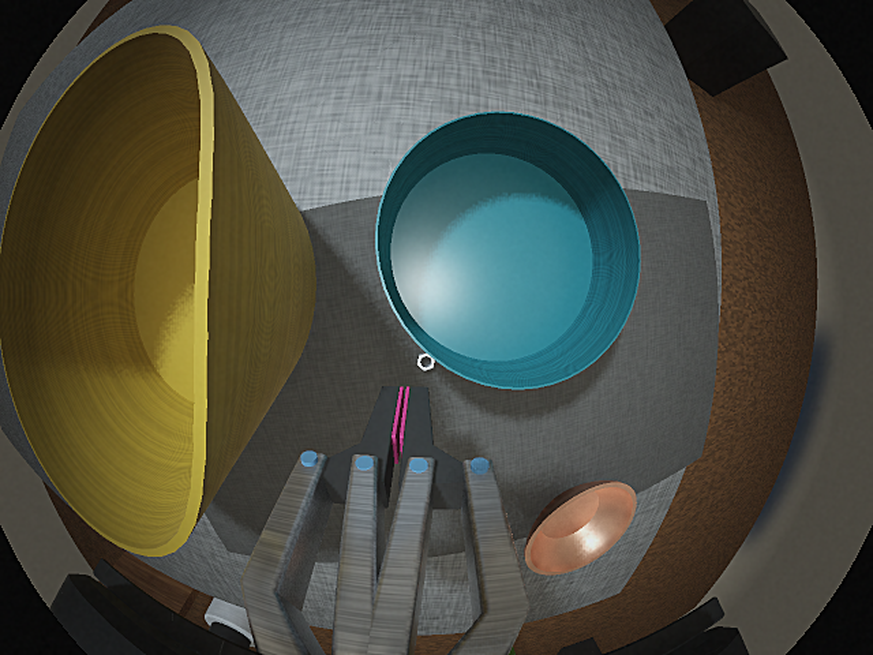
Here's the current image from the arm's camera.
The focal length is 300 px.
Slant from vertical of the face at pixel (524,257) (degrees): 90°
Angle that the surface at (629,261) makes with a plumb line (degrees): 2°
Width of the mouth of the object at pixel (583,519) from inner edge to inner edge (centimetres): 9 cm
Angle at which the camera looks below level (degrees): 82°
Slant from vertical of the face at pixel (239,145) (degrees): 5°
